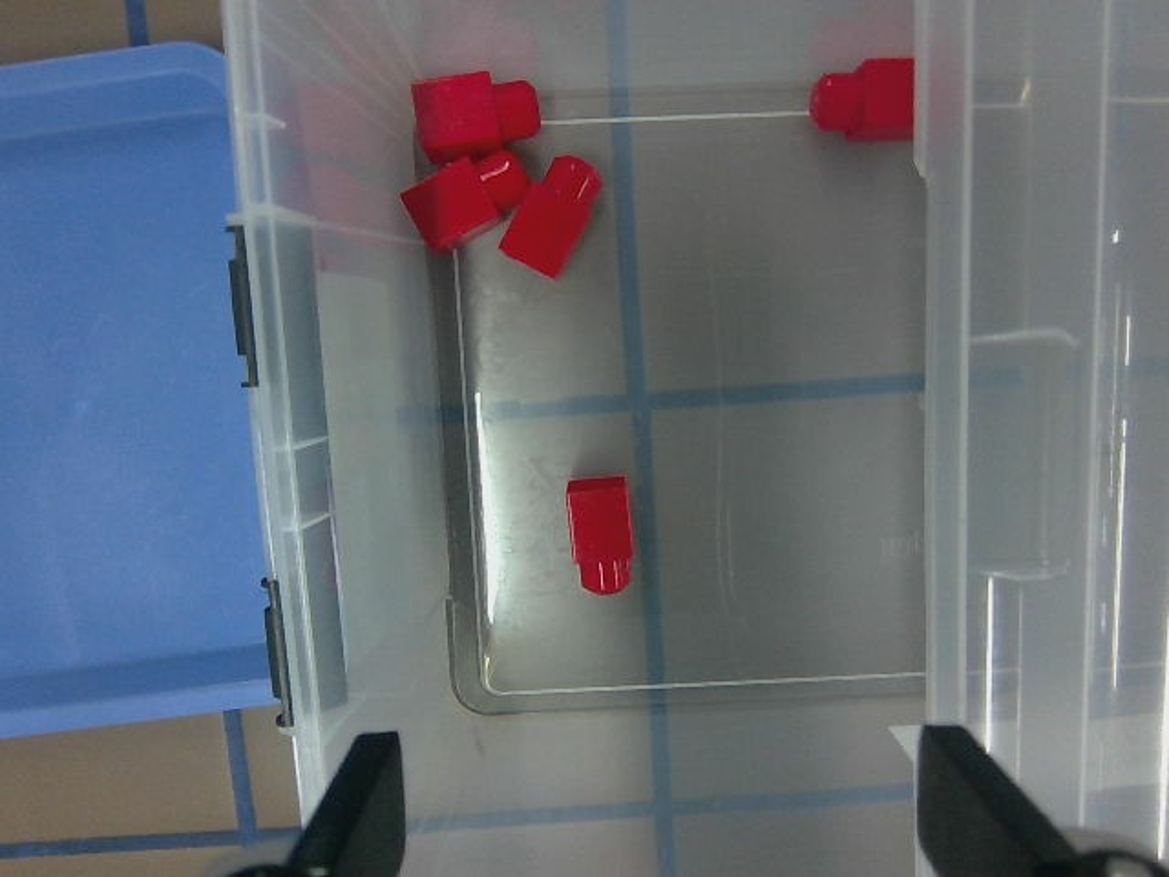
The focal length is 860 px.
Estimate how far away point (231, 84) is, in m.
0.26
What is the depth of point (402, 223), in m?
0.40
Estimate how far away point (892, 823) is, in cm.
47.8
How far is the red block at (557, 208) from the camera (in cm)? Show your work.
True size: about 5.4 cm
Opposite edges: (527, 264), (583, 161)
Size in pixels = sqrt((583 - 527)^2 + (264 - 161)^2) = 117 px
Depth = focal length * true size / size in pixels = 860 * 5.4 / 117 = 39.7 cm
